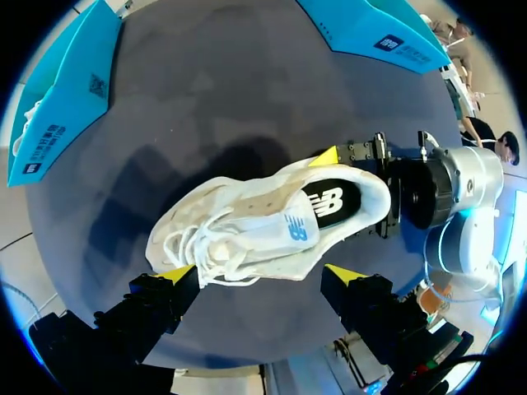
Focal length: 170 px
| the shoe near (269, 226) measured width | 93 millimeters |
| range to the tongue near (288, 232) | 141 millimeters |
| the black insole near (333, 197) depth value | 197 millimeters |
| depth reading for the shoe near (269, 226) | 141 millimeters |
